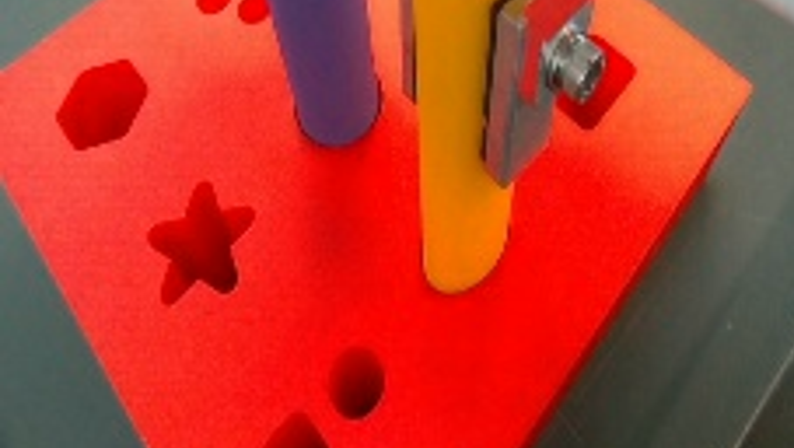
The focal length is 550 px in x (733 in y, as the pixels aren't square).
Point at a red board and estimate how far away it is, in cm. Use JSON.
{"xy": [330, 428], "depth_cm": 16.9}
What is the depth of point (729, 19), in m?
0.303
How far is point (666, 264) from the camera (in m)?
0.243
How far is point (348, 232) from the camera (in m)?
0.196
